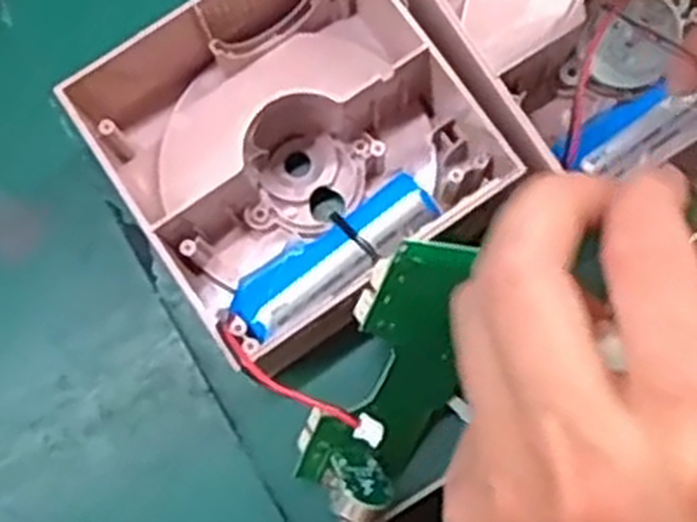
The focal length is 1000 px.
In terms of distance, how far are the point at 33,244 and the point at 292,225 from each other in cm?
8.8

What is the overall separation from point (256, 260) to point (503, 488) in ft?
0.41

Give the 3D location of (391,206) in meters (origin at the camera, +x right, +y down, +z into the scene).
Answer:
(0.013, -0.017, 0.303)

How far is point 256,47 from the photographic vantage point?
32.9 cm

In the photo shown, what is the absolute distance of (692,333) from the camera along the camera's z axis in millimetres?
208

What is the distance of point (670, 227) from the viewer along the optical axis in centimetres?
22.5

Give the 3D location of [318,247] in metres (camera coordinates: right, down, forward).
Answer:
(-0.009, -0.004, 0.306)

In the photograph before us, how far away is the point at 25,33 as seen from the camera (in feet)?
1.14

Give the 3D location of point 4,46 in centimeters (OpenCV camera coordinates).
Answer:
(-12.0, -7.5, 34.4)

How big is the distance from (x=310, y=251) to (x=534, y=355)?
0.11m

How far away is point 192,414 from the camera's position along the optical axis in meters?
0.32

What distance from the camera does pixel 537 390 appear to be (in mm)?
216

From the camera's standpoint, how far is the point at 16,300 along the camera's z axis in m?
0.33

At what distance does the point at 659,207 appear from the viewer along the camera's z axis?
0.749 ft

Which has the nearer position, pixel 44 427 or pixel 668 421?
pixel 668 421

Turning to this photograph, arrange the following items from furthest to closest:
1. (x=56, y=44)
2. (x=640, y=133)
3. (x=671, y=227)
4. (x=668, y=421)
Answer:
(x=56, y=44) → (x=640, y=133) → (x=671, y=227) → (x=668, y=421)

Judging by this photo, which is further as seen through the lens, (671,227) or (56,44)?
(56,44)

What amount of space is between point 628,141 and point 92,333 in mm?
180

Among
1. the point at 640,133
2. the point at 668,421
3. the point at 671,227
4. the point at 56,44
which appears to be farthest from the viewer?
the point at 56,44

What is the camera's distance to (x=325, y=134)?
1.064ft

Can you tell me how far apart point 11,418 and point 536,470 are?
7.11 inches

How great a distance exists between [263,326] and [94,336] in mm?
65

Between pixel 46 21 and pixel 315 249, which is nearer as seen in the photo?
pixel 315 249
